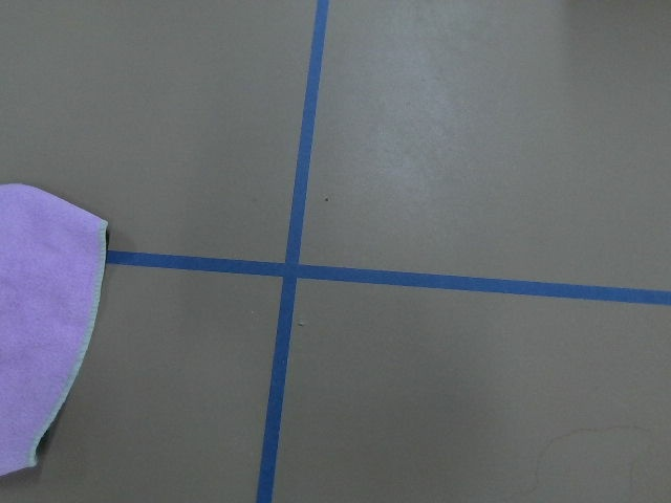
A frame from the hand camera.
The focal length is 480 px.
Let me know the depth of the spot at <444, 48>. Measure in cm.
Depth: 39.9 cm.
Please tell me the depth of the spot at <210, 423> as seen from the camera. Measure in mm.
It's 322 mm away.
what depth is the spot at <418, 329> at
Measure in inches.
That's 13.3 in.
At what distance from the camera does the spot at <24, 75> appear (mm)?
It's 397 mm away.
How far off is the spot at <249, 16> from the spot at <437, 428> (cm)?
That's roughly 35.7 cm.
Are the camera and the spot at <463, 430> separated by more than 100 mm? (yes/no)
Yes
